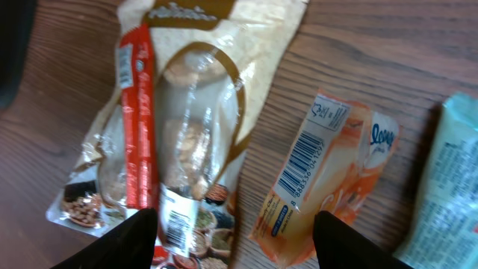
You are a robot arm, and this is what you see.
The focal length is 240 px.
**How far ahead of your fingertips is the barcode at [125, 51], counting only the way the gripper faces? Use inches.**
Projected onto the approach axis, the distance from the fingertips to the barcode at [125, 51] comes to 4.4 in.

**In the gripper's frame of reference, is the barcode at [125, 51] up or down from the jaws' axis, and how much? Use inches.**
For the arm to point straight at the barcode at [125, 51], its up/down shift in gripper coordinates is 2.1 in up.

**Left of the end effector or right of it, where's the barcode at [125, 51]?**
From the hand's current position, the barcode at [125, 51] is to the left.

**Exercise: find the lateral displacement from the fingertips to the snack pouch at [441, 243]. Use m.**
Measured left/right from the fingertips, the snack pouch at [441, 243] sits 0.084 m to the right.

